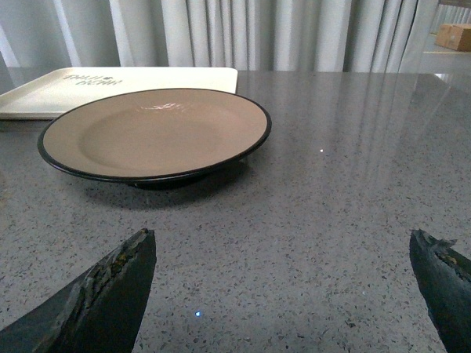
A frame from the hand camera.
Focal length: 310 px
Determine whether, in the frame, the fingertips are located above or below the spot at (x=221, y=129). below
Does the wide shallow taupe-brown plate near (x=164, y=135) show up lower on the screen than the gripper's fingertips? no
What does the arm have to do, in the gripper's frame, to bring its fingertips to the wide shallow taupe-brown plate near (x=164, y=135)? left: 10.8cm; down: 7.8cm; forward: 25.6cm
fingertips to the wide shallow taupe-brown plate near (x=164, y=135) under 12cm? no
